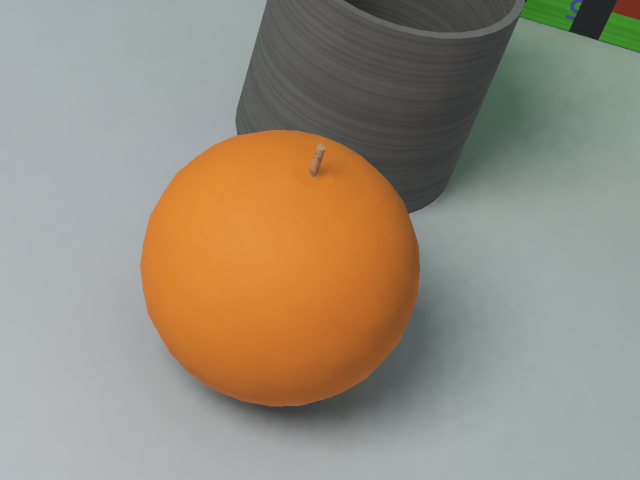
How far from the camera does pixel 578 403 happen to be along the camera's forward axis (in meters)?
0.480

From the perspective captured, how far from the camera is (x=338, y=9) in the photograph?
1.523 feet

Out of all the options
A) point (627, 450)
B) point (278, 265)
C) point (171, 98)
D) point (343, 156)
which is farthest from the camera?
point (171, 98)

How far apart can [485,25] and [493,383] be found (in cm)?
13.2

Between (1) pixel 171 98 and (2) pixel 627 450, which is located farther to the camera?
(1) pixel 171 98

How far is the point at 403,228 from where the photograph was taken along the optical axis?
1.374 ft

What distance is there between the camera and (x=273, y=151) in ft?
1.360

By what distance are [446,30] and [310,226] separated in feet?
0.559

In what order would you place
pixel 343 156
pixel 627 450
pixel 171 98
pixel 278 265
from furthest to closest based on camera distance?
pixel 171 98 > pixel 627 450 > pixel 343 156 > pixel 278 265

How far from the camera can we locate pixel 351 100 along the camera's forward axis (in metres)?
0.482

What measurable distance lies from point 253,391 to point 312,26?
128 mm

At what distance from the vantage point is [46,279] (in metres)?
0.459

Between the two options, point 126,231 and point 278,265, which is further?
point 126,231

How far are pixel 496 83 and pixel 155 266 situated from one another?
229mm

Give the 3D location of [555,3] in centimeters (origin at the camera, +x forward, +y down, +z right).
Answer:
(62.7, -10.1, 10.1)

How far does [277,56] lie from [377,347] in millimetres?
126

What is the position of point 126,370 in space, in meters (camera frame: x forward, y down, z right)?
(0.442, 0.039, -0.058)

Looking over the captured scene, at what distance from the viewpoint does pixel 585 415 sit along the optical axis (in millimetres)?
477

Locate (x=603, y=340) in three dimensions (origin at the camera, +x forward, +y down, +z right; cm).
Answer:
(50.4, 3.5, 9.7)

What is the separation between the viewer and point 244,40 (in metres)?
0.573

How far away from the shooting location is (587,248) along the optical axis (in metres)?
0.537

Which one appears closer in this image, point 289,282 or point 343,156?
point 289,282

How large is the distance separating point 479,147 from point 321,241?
0.180 meters
